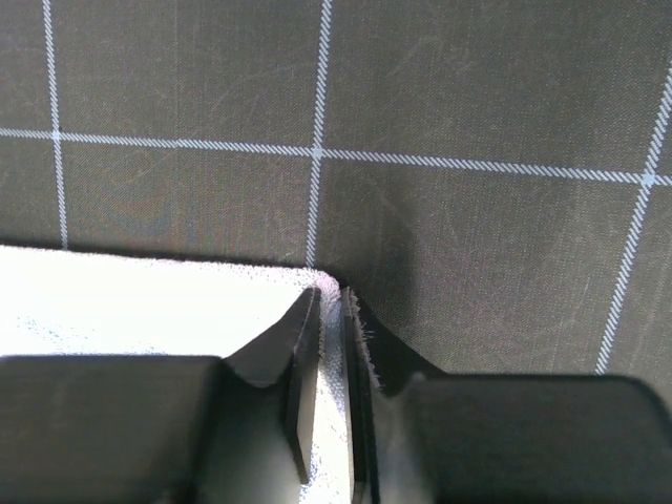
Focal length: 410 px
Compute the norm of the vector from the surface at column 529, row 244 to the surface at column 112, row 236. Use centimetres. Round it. 16
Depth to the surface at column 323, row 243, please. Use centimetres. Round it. 15
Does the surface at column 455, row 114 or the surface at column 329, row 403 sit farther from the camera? surface at column 329, row 403
